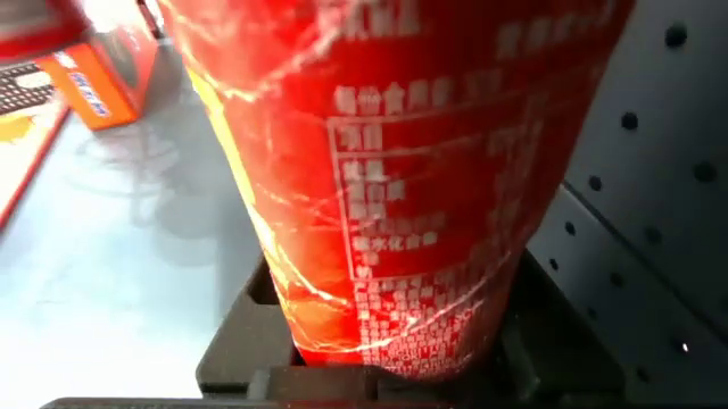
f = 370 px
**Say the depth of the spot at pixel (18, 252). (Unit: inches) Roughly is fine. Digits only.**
9

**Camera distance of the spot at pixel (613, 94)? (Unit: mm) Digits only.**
127

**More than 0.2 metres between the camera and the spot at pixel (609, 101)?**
Nope.

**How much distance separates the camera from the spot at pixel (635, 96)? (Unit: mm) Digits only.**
120

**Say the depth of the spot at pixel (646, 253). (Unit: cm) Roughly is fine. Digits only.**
13

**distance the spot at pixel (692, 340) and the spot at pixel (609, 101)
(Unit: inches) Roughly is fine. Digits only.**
3

